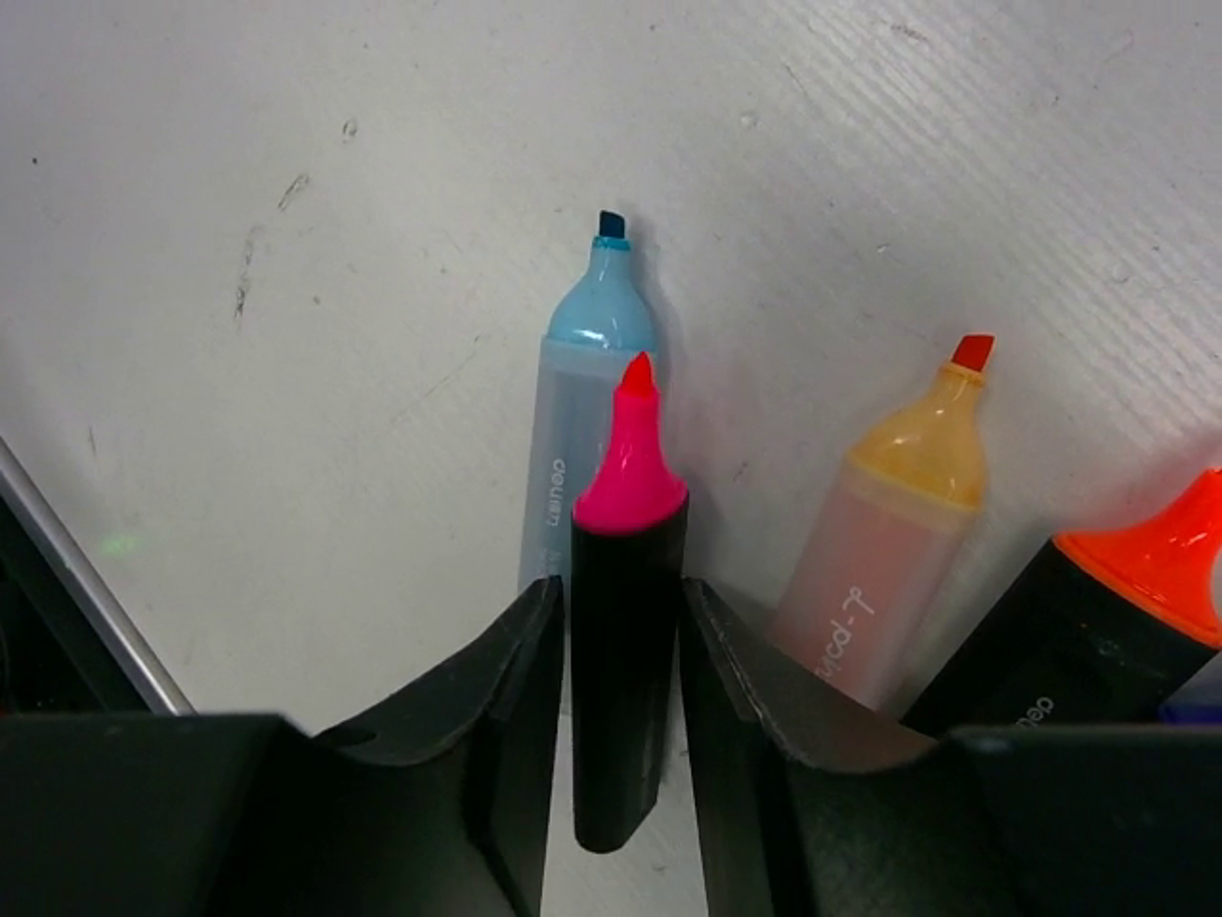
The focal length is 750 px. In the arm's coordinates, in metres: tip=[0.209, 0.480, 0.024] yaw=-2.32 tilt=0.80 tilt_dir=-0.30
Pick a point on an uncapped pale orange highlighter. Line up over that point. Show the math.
Uncapped pale orange highlighter: at (894, 535)
Spot straight below the gripper: (619, 560)
Error right in the picture ~ 0.051 m
Error up in the picture ~ 0.012 m
Picture right, in the arm's axes = (cos(yaw), sin(yaw)) = (cos(-2.32), sin(-2.32)) = (-0.681, -0.732)
Picture up, in the arm's axes = (-sin(yaw), cos(yaw)) = (0.732, -0.681)
Move = error right * picture right + error up * picture up = 0.051 * (-0.681, -0.732) + 0.012 * (0.732, -0.681) = (-0.026, -0.046) m
New position = tip + move = (0.209, 0.480) + (-0.026, -0.046) = (0.183, 0.434) m
Distance to move = sqrt((-0.026)**2 + (-0.046)**2) = 0.053 m
Lined up to begin with (within 0.02 m)? 0.053 >= 0.02, so no
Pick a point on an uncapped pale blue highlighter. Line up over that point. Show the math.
Uncapped pale blue highlighter: at (573, 411)
Spot straight below the gripper: (619, 560)
Error right in the picture ~ -0.007 m
Error up in the picture ~ 0.030 m
Picture right, in the arm's axes = (cos(yaw), sin(yaw)) = (cos(-2.32), sin(-2.32)) = (-0.681, -0.732)
Picture up, in the arm's axes = (-sin(yaw), cos(yaw)) = (0.732, -0.681)
Move = error right * picture right + error up * picture up = -0.007 * (-0.681, -0.732) + 0.030 * (0.732, -0.681) = (0.027, -0.015) m
New position = tip + move = (0.209, 0.480) + (0.027, -0.015) = (0.236, 0.465) m
Distance to move = sqrt(0.027**2 + (-0.015)**2) = 0.031 m
Lined up to begin with (within 0.02 m)? 0.031 >= 0.02, so no
